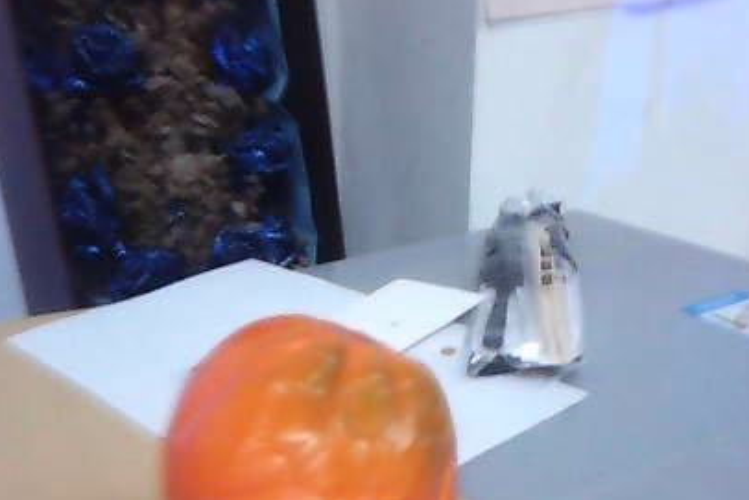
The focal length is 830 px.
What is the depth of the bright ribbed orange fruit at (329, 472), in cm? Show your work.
True size ≈ 7.0 cm
Edge pixels: (166, 472), (456, 472)
Size in the image = 456 - 166 = 290 px
Depth = focal length × true size / size in the image = 830 × 7.0 / 290 = 20.0 cm
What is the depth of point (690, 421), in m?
0.311
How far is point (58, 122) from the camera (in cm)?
54.3
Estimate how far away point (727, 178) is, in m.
0.849
